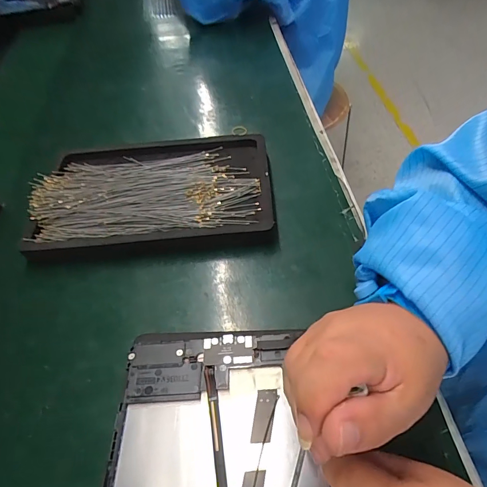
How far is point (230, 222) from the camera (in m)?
0.377
